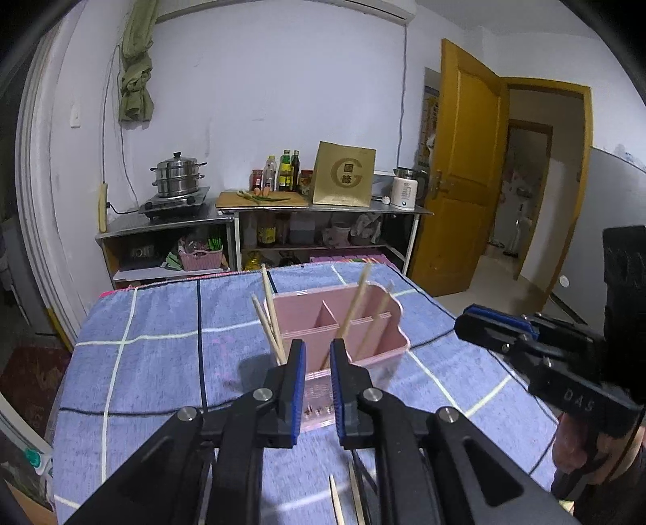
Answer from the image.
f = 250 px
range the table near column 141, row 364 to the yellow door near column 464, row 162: 1887 millimeters
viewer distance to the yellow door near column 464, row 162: 1331 millimeters
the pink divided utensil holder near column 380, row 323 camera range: 290 millimeters
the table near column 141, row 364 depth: 305 millimeters
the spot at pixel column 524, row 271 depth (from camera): 2342 millimeters
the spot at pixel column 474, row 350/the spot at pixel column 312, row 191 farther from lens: the spot at pixel column 312, row 191
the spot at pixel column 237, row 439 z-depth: 58 millimeters
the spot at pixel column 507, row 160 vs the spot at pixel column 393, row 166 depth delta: 831 millimeters
